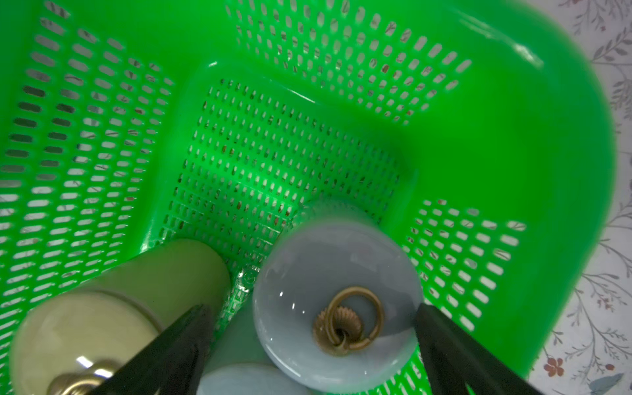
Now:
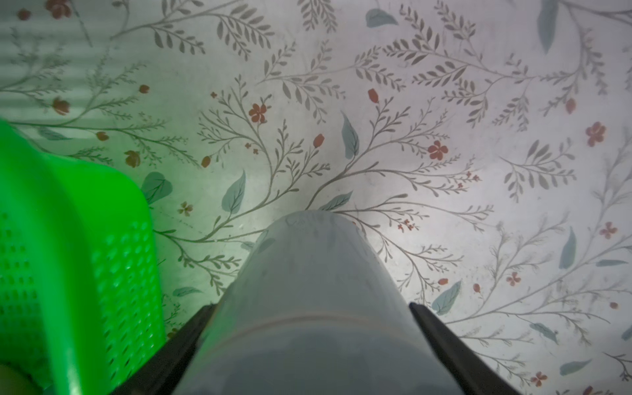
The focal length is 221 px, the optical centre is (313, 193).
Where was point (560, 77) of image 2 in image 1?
out of view
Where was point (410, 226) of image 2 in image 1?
[607, 305]
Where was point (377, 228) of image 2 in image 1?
[580, 293]
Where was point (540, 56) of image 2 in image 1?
out of view
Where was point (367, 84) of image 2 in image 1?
out of view
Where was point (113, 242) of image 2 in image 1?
[472, 214]
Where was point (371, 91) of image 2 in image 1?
out of view
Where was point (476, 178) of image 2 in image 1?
out of view
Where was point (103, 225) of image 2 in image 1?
[485, 199]
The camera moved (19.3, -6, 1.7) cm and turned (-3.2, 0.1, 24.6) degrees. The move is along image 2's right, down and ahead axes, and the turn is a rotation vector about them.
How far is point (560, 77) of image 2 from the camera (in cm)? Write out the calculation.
Match in image 1: out of view, so can't triangulate
Depth by eye ≈ 16.9 cm
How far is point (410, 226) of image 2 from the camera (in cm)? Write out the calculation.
Match in image 1: (607, 305)
Lens distortion: small, but non-square pixels can throw off triangulation
Depth by eye ≈ 18.1 cm
